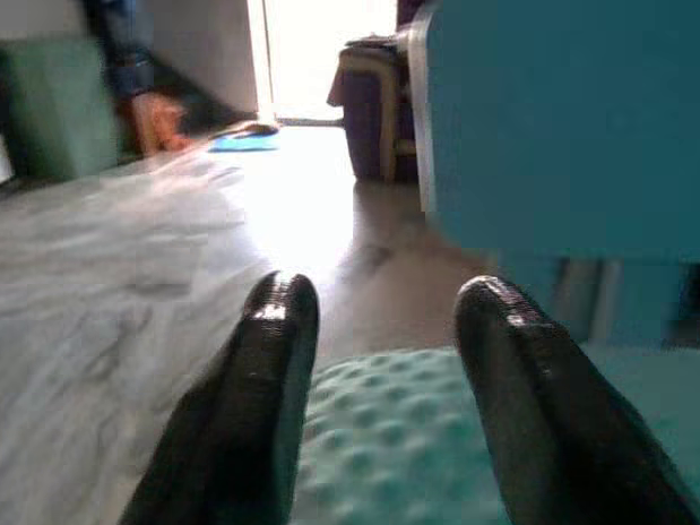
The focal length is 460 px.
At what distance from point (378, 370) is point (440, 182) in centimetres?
15.4

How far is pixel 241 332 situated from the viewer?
0.236ft

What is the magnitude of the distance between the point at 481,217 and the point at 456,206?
21 millimetres

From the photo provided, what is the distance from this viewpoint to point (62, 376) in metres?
0.906

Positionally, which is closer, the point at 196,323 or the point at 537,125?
the point at 537,125

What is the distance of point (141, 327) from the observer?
3.399 feet

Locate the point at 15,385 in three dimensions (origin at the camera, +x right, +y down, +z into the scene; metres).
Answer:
(-0.646, 0.237, 0.887)

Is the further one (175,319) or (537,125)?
(175,319)

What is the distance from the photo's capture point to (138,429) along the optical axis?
0.798 meters

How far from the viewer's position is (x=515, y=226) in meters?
0.340

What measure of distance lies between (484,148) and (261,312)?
0.933ft

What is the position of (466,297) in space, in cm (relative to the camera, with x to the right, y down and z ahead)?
(2.5, 0.8, 9.9)

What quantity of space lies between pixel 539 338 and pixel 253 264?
4.116ft

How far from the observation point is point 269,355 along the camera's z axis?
0.215 feet

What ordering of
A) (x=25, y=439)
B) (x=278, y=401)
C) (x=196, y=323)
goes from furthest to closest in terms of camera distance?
(x=196, y=323)
(x=25, y=439)
(x=278, y=401)

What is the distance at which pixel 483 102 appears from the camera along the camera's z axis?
315 millimetres

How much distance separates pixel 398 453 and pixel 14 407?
3.061 ft

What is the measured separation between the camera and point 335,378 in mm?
255

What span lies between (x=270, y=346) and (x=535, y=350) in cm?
4.0

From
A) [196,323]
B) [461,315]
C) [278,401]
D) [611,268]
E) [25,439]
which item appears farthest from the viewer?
[196,323]

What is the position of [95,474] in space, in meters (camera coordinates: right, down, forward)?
(-0.408, 0.340, 0.733)

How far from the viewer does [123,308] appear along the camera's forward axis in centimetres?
110.5

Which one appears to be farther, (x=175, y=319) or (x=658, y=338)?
(x=175, y=319)
